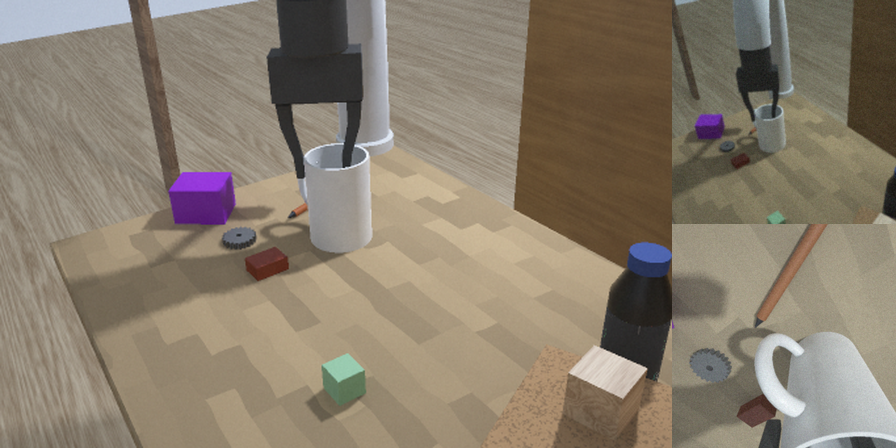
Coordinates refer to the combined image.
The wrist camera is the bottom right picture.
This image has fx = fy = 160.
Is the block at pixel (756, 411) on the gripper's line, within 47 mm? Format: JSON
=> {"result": false}
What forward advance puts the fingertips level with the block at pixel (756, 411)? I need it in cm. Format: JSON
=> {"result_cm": 6.4}
